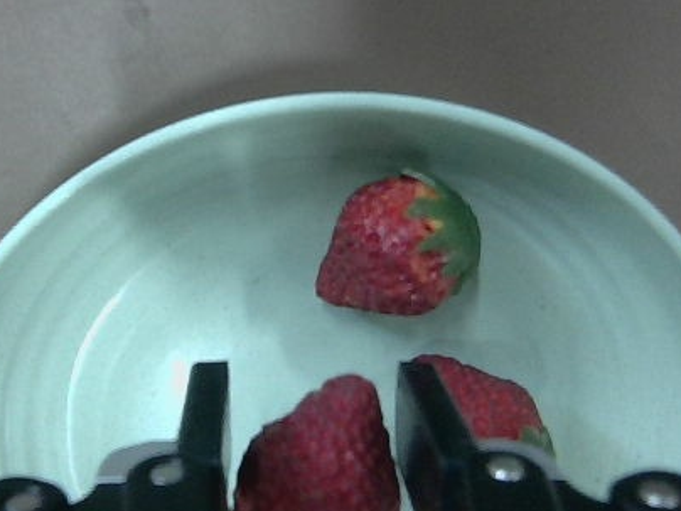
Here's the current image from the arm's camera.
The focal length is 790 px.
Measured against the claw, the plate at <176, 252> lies left.
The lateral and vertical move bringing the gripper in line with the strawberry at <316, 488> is 0.0 centimeters left and 1.0 centimeters down.
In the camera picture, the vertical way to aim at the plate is up.
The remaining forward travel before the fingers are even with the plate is 3.2 centimeters.
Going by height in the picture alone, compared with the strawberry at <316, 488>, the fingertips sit higher.
